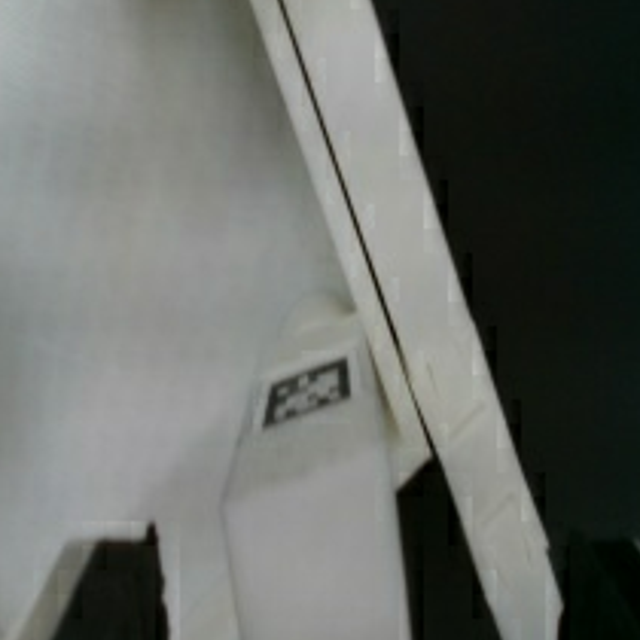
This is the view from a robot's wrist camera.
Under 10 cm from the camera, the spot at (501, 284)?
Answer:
No.
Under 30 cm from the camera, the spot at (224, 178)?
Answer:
Yes.
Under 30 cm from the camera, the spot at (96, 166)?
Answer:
Yes.
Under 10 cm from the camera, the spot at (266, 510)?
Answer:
Yes.
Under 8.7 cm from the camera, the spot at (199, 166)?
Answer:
No.
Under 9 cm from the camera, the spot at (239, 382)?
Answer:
No.
